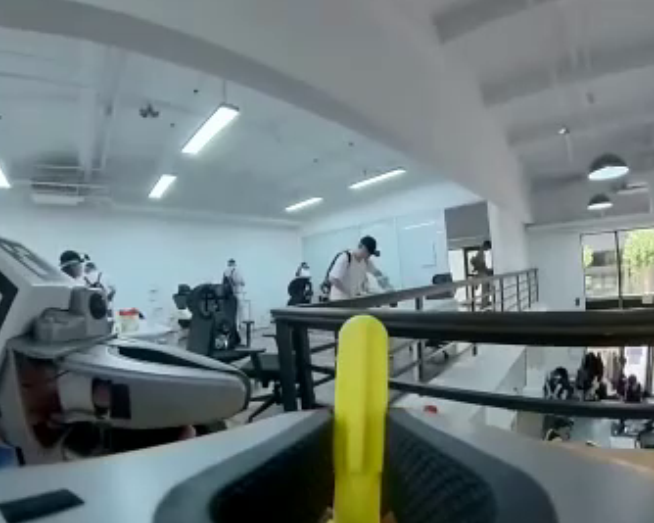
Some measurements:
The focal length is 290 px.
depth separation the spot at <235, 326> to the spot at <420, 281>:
213 cm
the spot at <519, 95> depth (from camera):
337 cm
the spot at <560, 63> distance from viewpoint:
283 cm
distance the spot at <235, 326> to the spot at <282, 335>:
222 cm
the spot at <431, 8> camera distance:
243 cm
